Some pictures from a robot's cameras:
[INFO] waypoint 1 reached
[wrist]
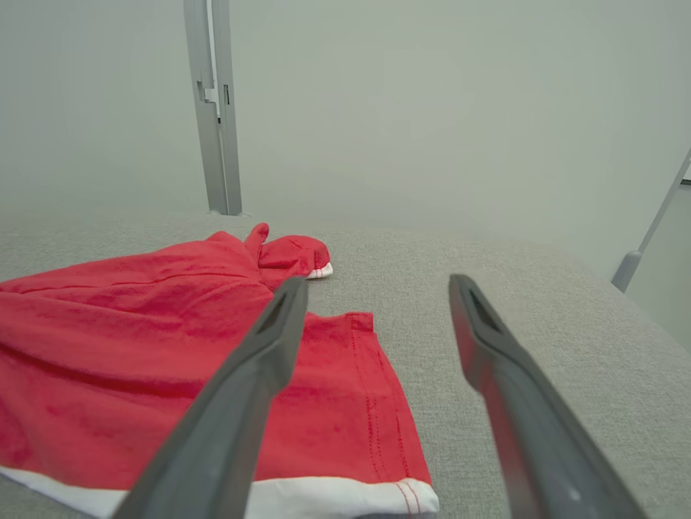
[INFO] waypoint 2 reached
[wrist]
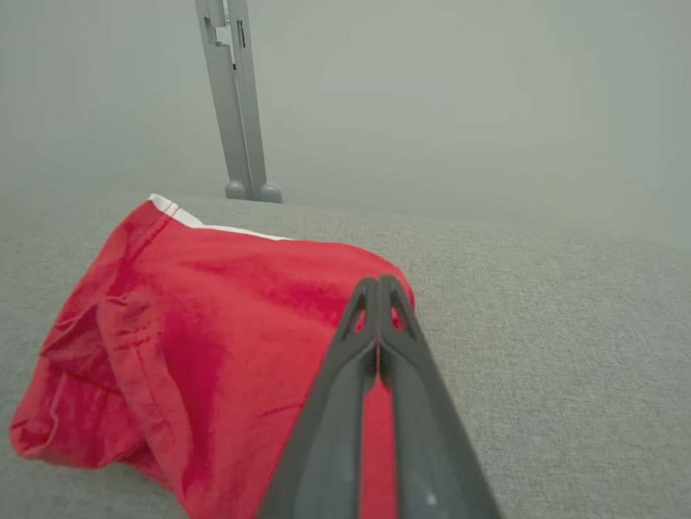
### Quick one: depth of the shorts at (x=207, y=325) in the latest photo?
Roughly 156 mm.

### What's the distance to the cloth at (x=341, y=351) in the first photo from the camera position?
About 266 mm.

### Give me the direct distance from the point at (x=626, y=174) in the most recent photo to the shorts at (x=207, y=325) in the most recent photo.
Roughly 705 mm.

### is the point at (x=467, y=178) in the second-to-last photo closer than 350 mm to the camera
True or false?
false

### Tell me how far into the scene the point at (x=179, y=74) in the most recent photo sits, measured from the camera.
Close to 586 mm.

